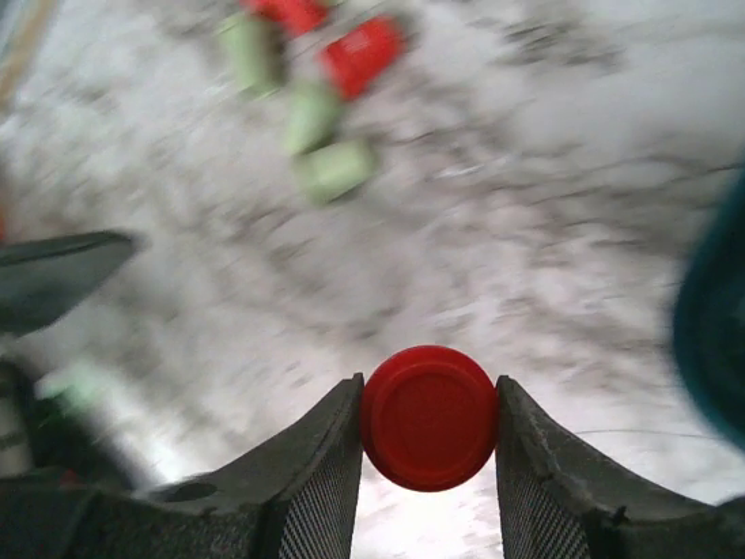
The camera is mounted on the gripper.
The gripper's remaining advance to be level with the dark teal bin at 736,343 is 7 centimetres.
Seen from the wrist camera, the dark teal bin at 736,343 is offset from the fingertips by 14 centimetres right.
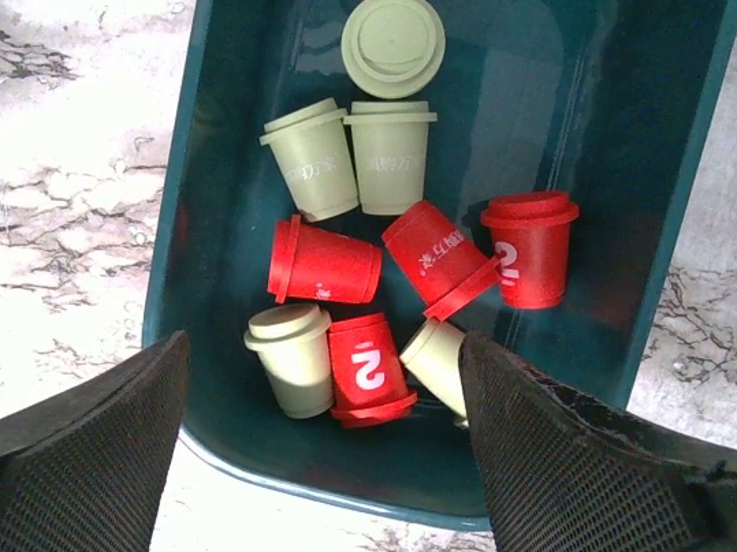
The gripper's remaining advance to be level with the dark teal bin at 577,84 is 13 centimetres.
Seen from the wrist camera, the dark teal bin at 577,84 is offset from the fingertips by 11 centimetres right.
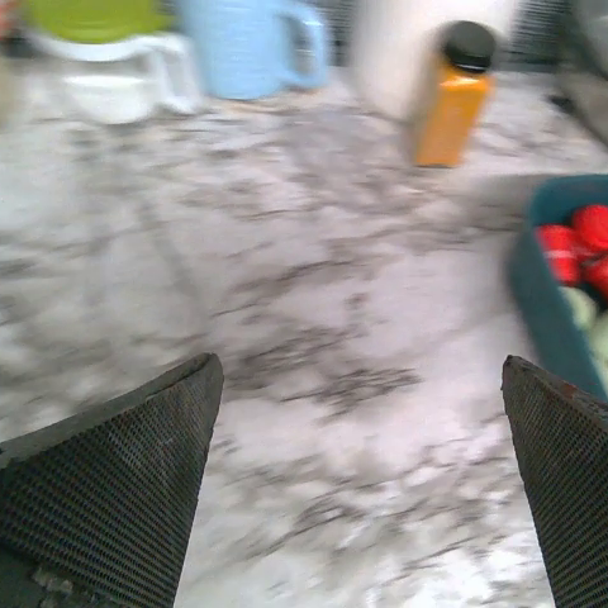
The gripper's remaining advance to be level with the blue mug at 241,37 is 31 centimetres.
Seen from the wrist camera, the blue mug at 241,37 is offset from the fingertips by 9 centimetres left.
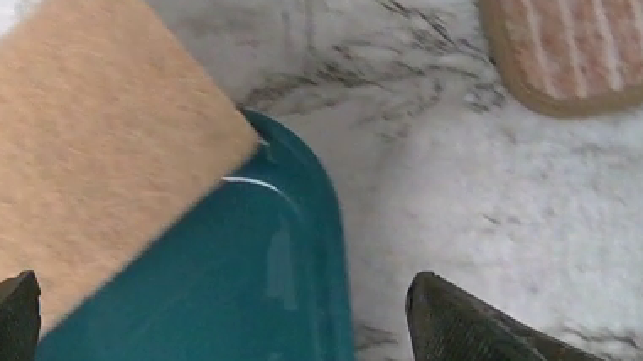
The gripper's remaining advance to be level with the tan cardboard strip at 88,130 is 10 centimetres.
Seen from the wrist camera, the tan cardboard strip at 88,130 is offset from the fingertips by 5 centimetres left.
